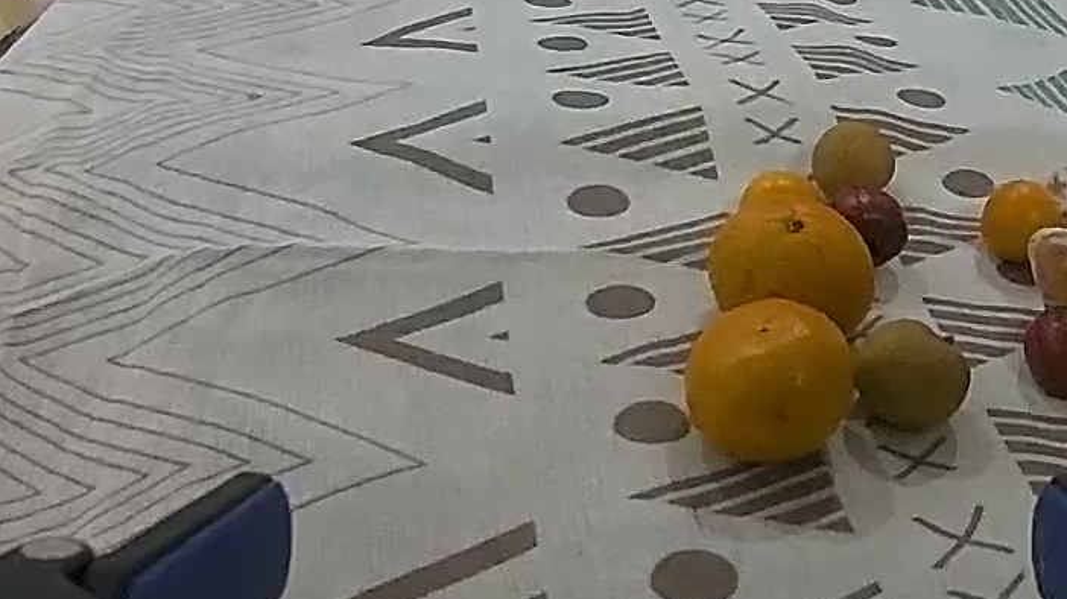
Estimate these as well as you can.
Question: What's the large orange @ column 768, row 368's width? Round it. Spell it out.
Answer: four centimetres

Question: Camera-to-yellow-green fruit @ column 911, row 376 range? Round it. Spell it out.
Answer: twenty-seven centimetres

